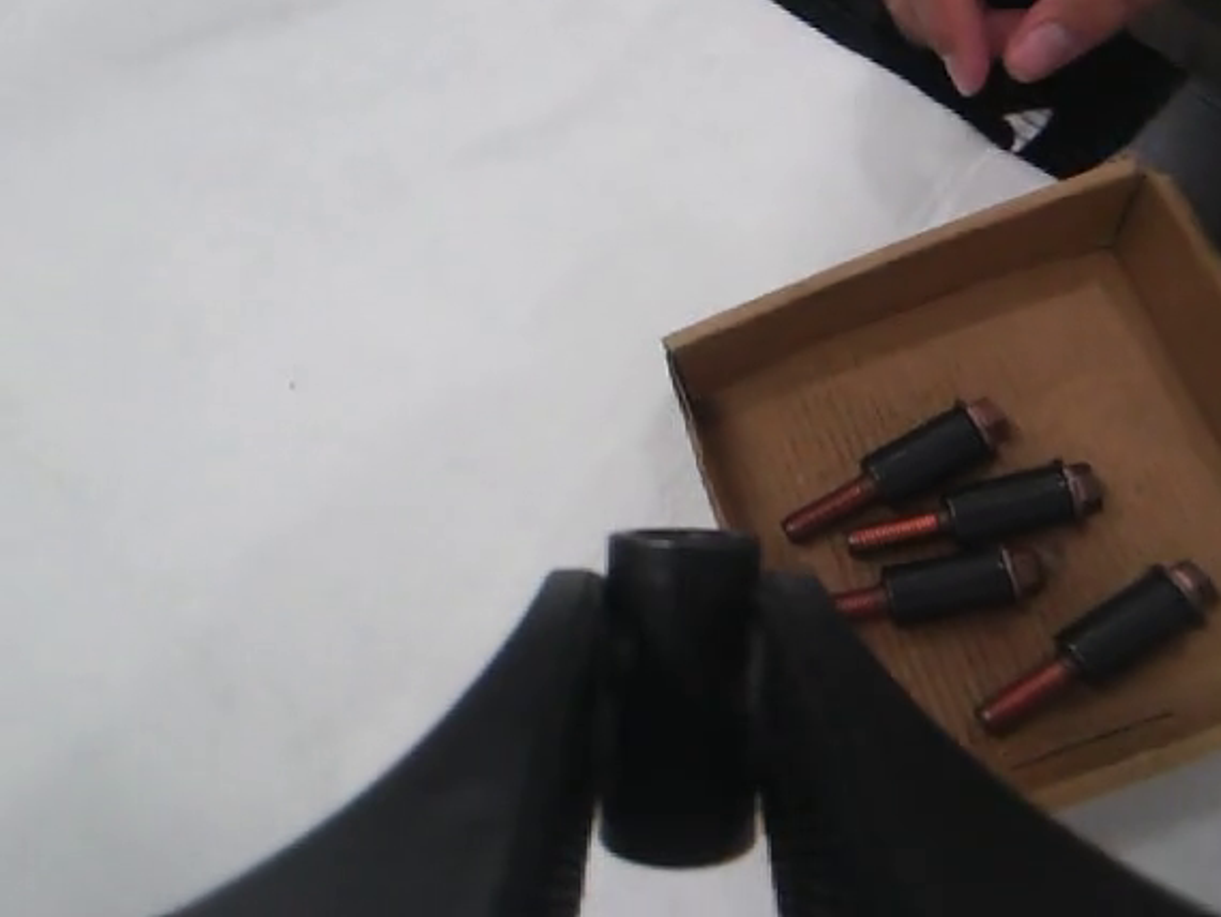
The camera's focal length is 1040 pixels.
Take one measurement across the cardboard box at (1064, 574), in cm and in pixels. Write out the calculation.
Physical size ≈ 15.4 cm
Endpoints: (933, 232), (1142, 774)
Size in the image = √((1142 − 933)² + (774 − 232)²) = 581 px
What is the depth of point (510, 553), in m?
0.338
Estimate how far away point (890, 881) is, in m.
0.063
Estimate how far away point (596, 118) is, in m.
0.385
